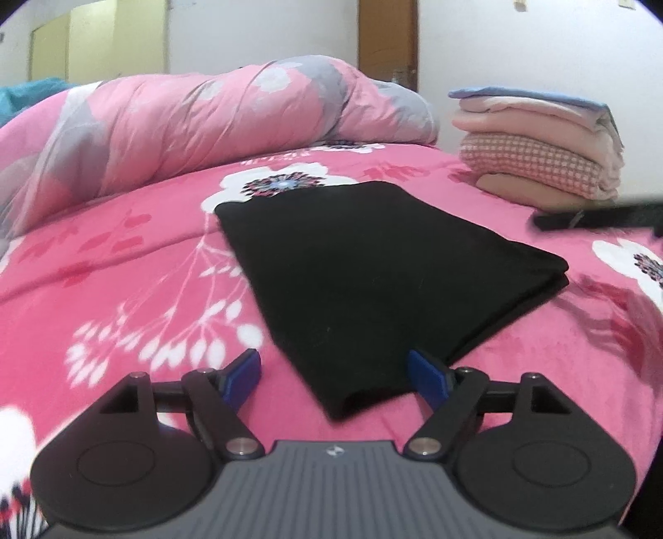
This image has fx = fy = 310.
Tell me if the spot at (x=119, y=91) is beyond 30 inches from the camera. No.
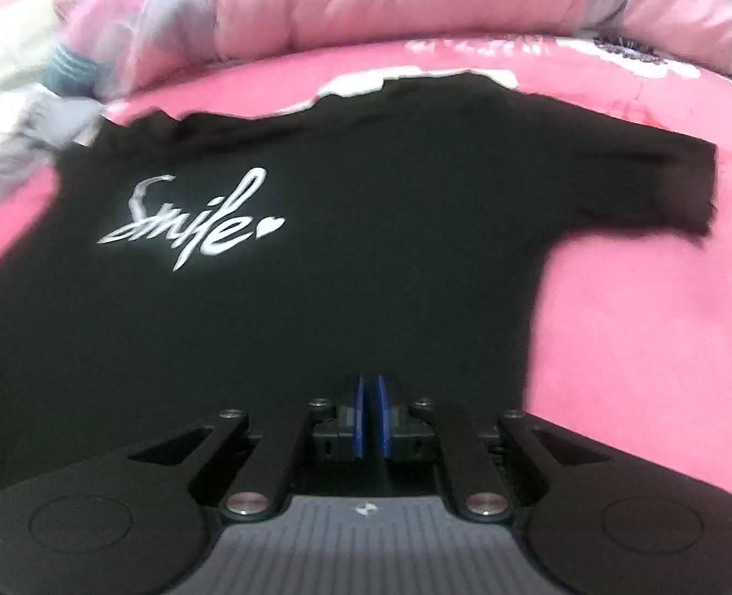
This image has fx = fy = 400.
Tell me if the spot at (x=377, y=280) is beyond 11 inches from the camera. No.
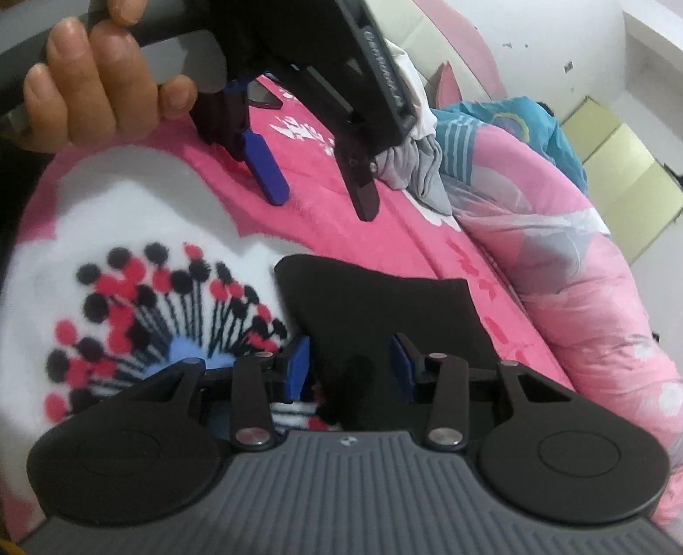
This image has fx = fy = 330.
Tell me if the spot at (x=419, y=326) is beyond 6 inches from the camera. Yes.
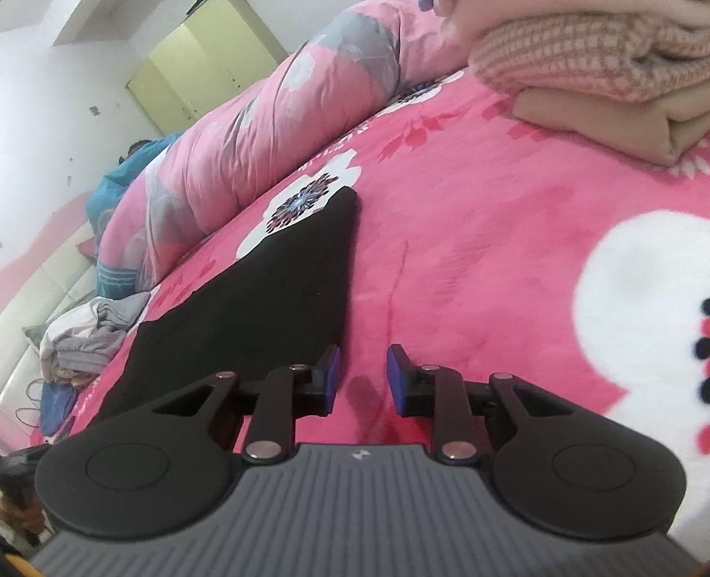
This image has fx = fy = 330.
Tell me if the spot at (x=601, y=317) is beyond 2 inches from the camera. Yes.
